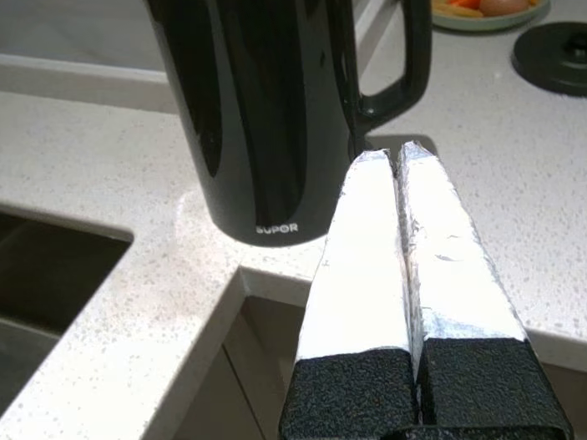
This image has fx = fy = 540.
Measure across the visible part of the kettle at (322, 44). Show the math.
True size ≈ 18.7 cm
Endpoints: (177, 101), (429, 2)
Size in the image = √((429 - 177)² + (101 - 2)²) = 271 px
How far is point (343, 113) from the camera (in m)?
0.403
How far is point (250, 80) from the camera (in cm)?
34.5
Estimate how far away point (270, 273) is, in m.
0.429
